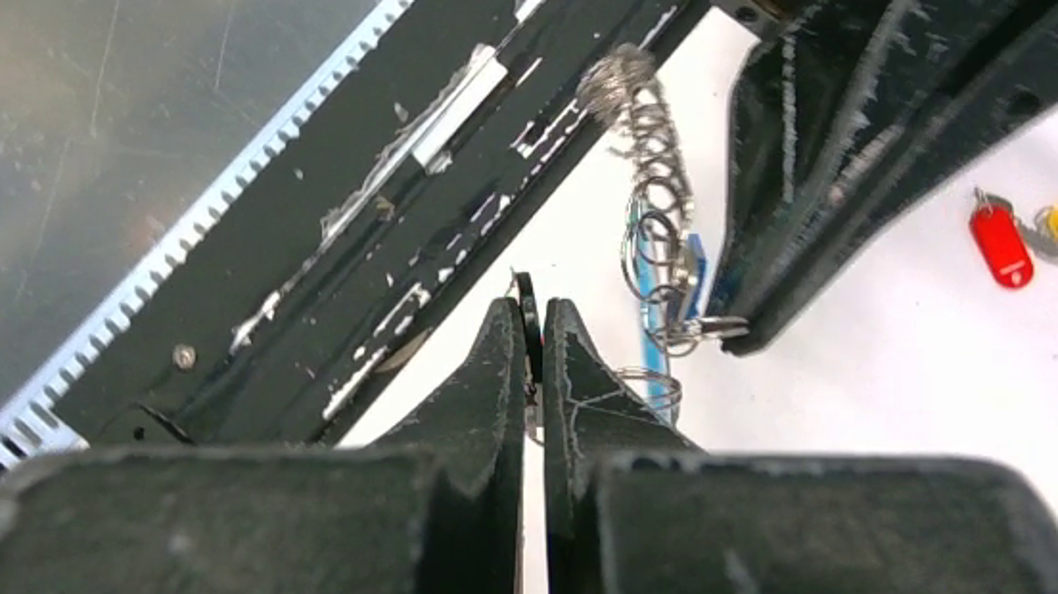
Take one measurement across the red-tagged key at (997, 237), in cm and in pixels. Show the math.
Physical size: about 5.7 cm
Edge pixels: (979, 192), (1019, 288)
Apparent size = sqrt((1019 - 979)^2 + (288 - 192)^2) = 104 px
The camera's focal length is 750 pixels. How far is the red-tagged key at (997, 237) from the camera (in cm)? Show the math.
Depth = focal length * physical size / apparent size = 750 * 5.7 / 104 = 41.1 cm
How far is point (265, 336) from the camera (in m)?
0.386
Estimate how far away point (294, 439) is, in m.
0.380
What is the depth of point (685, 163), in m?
0.412
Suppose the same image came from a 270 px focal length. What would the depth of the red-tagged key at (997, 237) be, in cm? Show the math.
Depth = focal length * physical size / apparent size = 270 * 5.7 / 104 = 14.8 cm
